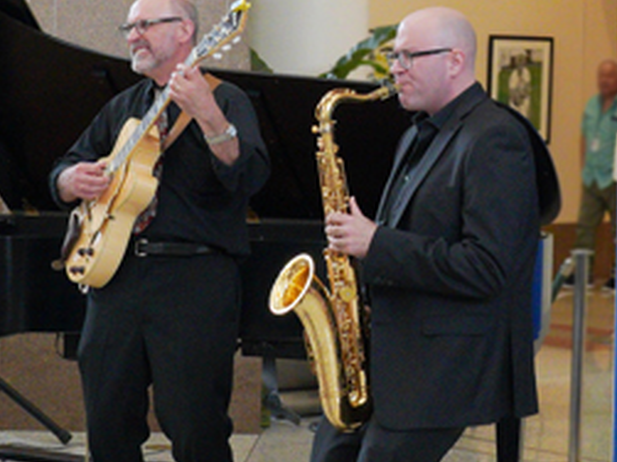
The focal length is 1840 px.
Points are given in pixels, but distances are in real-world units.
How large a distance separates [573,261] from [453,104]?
3618 millimetres

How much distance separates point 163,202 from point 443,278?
1370 millimetres

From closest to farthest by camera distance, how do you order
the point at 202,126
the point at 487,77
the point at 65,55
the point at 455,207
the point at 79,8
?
1. the point at 455,207
2. the point at 202,126
3. the point at 65,55
4. the point at 79,8
5. the point at 487,77

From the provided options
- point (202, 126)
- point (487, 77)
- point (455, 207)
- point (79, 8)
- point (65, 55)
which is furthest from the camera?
point (487, 77)

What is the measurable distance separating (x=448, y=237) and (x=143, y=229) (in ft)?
4.20

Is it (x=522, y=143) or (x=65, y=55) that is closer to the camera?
(x=522, y=143)

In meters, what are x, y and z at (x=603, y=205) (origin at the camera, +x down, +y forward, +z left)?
(-0.20, 13.88, -2.24)

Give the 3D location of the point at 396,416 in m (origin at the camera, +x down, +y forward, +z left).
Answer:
(0.39, 3.87, -0.19)

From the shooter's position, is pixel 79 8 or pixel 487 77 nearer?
pixel 79 8

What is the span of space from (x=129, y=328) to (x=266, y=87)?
1.42 metres

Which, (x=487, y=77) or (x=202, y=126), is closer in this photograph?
(x=202, y=126)

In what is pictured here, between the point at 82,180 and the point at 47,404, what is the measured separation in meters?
3.53

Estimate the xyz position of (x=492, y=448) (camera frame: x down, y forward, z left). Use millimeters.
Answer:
(976, 8192, -825)

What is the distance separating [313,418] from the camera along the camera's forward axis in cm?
880

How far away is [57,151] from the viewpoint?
626 cm

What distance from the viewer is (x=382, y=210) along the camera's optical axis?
4.22 meters

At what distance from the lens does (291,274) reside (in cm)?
422

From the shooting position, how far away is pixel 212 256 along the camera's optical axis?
5025mm

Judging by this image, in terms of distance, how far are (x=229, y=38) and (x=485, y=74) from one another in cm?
1059

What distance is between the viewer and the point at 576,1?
50.2 feet

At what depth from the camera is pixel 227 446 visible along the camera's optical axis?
5174 millimetres

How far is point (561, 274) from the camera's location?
288 inches

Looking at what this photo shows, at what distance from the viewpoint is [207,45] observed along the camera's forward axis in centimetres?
469
